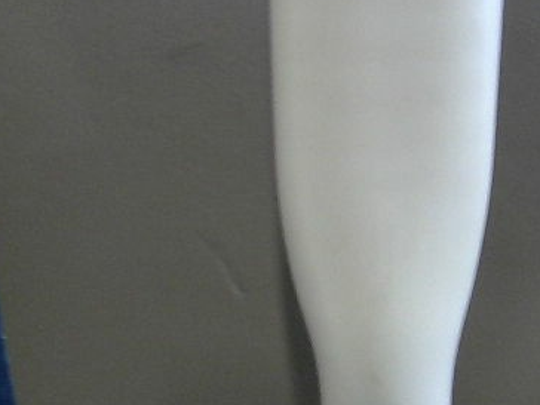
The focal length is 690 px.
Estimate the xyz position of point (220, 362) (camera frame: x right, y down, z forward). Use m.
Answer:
(-0.016, 0.051, 0.224)

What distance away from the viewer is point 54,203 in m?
0.217

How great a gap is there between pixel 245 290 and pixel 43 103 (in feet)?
0.273

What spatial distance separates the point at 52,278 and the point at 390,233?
135 mm

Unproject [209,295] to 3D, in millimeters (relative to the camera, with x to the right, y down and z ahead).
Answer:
(-19, 29, 219)

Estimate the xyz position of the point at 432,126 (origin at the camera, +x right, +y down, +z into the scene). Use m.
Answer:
(0.030, -0.014, 0.125)

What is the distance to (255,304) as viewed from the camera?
0.716 feet

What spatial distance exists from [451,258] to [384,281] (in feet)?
0.047

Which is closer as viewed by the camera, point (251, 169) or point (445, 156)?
point (445, 156)

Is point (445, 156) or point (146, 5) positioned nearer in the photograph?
point (445, 156)

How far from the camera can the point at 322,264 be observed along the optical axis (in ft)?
0.417

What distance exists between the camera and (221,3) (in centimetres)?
19.8

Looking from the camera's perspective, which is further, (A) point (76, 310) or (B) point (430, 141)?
(A) point (76, 310)

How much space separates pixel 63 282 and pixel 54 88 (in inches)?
2.40

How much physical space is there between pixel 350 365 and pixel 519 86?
0.359 feet

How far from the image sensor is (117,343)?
8.89 inches

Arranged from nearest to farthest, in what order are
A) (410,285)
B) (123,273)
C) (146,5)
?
1. (410,285)
2. (146,5)
3. (123,273)

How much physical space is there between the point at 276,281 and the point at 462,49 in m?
0.108

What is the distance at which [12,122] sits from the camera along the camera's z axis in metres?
0.212

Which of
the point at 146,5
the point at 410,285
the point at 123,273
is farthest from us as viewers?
the point at 123,273

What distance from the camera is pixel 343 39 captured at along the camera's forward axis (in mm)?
125

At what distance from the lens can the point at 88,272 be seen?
0.221m

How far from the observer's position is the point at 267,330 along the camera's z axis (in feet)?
0.721
